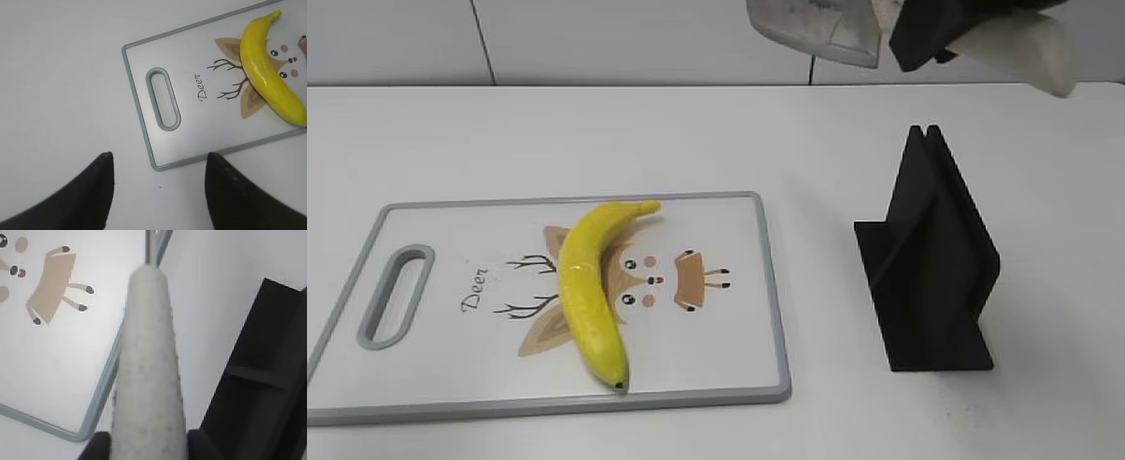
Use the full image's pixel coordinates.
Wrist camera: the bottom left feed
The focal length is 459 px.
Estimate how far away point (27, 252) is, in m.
0.375
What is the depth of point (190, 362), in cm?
37.2
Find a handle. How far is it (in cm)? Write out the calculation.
Location: (148, 379)
Edges: (111, 440), (186, 439)
Size in pixels = √((186 − 111)² + (440 − 439)²) = 75 px
Actual size ≈ 1.7 cm
Distance = focal length × actual size ÷ size in pixels = 459 × 1.7 ÷ 75 = 10.4 cm
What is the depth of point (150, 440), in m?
0.100
